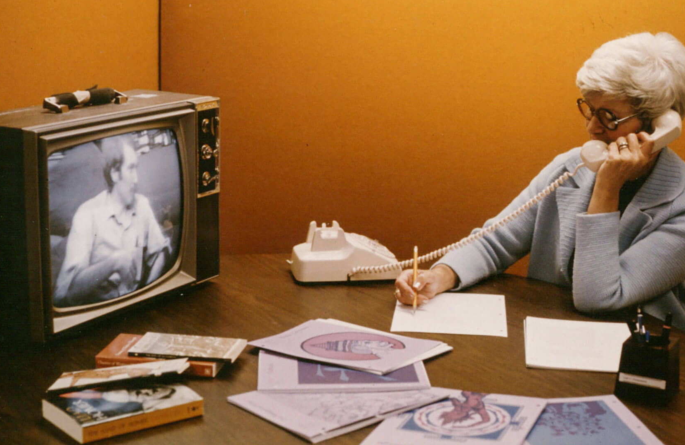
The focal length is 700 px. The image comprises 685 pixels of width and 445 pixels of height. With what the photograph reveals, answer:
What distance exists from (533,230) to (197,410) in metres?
1.14

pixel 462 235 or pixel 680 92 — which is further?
pixel 462 235

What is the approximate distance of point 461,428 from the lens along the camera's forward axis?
1.01 meters

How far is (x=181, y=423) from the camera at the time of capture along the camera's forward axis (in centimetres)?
102

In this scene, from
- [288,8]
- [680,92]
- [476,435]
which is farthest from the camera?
[288,8]

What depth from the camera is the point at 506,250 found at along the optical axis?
184cm

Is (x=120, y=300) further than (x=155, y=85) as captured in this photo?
No

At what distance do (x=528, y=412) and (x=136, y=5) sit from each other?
185cm

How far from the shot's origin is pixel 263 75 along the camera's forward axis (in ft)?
8.06

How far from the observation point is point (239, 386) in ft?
3.75

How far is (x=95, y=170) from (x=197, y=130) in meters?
0.28

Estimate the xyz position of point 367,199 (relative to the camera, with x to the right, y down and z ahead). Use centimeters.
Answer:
(9, -8, 258)

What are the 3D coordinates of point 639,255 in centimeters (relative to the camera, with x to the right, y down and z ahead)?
(67, 7, 156)

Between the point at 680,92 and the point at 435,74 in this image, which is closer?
the point at 680,92

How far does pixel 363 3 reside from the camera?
239 cm

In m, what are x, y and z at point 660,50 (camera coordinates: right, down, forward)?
(0.74, -0.40, 1.62)

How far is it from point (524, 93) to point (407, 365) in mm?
1490

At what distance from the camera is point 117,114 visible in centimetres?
130

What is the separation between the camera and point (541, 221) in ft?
6.07

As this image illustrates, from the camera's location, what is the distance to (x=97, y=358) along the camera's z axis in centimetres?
118

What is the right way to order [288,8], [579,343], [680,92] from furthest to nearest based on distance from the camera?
[288,8], [680,92], [579,343]

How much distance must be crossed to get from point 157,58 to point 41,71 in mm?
639

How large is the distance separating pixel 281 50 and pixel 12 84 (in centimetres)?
95
